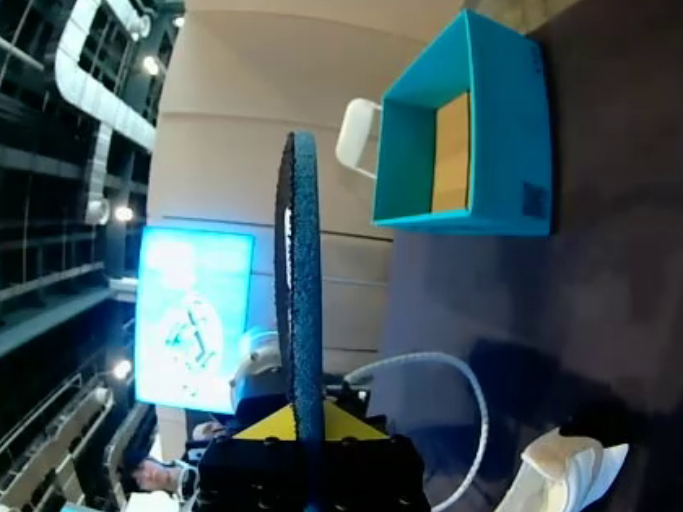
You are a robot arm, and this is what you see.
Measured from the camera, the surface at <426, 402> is 663 mm away.
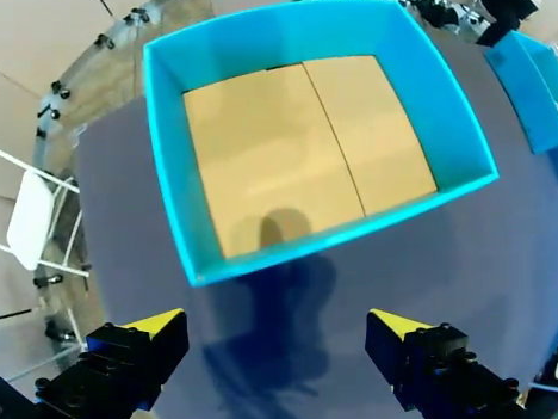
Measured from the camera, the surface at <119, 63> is 1254 mm away.
